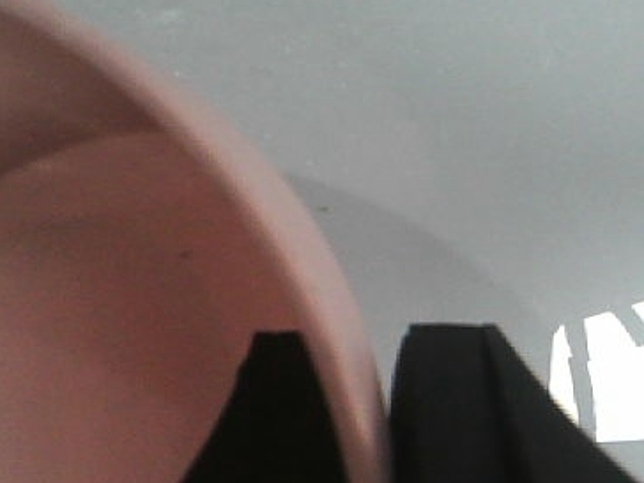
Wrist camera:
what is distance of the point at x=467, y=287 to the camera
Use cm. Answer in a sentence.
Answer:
The point at x=467, y=287 appears at a camera distance of 17.7 centimeters.
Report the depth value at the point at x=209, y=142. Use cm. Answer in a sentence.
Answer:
Relative to the camera, the point at x=209, y=142 sits at a depth of 16.5 centimeters.
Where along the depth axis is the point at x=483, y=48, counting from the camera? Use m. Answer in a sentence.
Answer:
Looking through the camera, the point at x=483, y=48 is about 0.167 meters away.
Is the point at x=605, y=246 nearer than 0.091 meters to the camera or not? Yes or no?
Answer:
No.
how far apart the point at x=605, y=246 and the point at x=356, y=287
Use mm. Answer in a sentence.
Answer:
A string stretched from the point at x=605, y=246 to the point at x=356, y=287 would measure 50 millimeters.
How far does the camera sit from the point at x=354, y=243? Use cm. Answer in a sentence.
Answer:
The point at x=354, y=243 has a depth from the camera of 17.8 centimeters.
